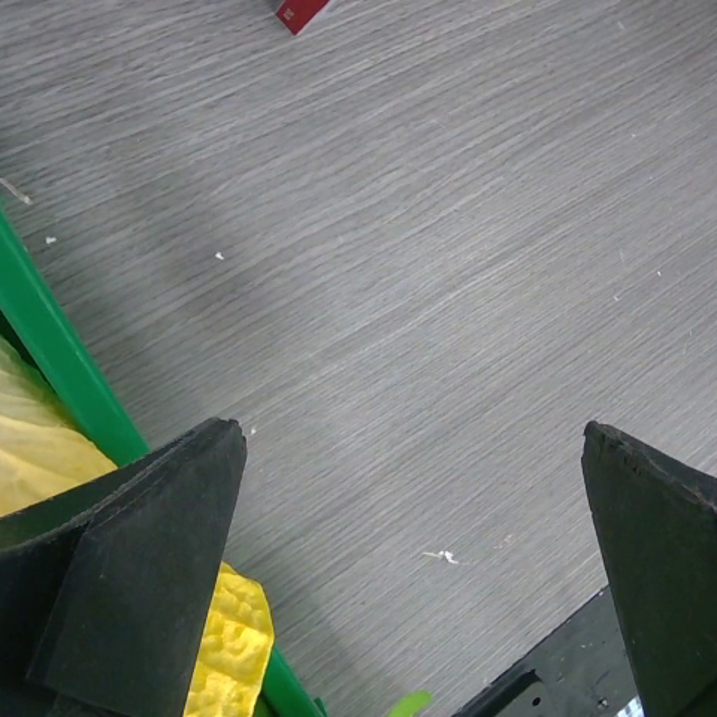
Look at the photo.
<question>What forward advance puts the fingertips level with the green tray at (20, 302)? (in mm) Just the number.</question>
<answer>25</answer>
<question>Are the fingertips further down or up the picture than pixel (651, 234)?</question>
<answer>down</answer>
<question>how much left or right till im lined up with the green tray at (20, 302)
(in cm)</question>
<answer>left 9.9</answer>
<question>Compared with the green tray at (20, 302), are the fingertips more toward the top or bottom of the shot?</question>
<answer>bottom</answer>
